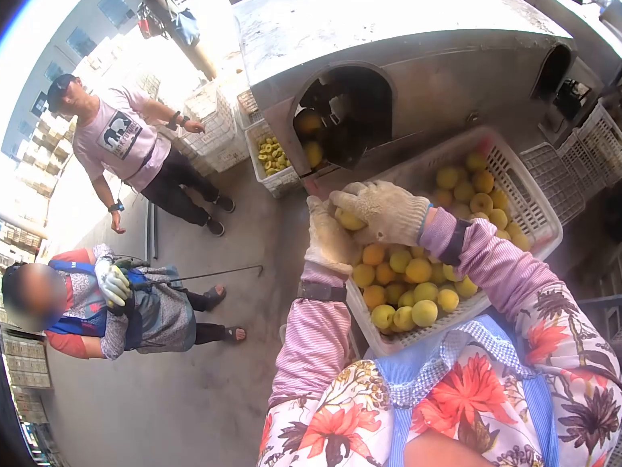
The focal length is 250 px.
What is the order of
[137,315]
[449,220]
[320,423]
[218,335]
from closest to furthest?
1. [320,423]
2. [449,220]
3. [137,315]
4. [218,335]

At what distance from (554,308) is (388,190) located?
276mm

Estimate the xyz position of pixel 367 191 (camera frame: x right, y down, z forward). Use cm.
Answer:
(8.0, -6.0, 34.2)

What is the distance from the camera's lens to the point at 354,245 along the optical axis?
382 millimetres

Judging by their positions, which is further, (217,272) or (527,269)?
(217,272)

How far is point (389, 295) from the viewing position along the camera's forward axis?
0.602 meters

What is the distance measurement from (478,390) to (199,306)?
1.736 metres

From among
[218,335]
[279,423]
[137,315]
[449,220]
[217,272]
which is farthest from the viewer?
[217,272]

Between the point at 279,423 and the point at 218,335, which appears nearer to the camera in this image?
the point at 279,423

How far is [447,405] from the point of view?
0.507 ft

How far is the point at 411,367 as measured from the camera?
0.242 meters

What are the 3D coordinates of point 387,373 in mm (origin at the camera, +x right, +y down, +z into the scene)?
(86, 162, 243)

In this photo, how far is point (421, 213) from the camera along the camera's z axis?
310mm

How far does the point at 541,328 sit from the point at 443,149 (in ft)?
1.525

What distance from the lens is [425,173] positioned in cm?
53.8

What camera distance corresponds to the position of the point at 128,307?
72.1 cm

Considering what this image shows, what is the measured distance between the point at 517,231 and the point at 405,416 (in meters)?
0.581

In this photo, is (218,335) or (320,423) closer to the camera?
(320,423)

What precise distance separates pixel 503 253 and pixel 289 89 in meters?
0.360

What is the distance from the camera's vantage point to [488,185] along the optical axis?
498 millimetres

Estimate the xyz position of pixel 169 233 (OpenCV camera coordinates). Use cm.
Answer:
(-126.1, 0.0, 194.6)

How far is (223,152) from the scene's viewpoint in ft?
6.020

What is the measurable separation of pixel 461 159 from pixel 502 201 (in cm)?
15.9
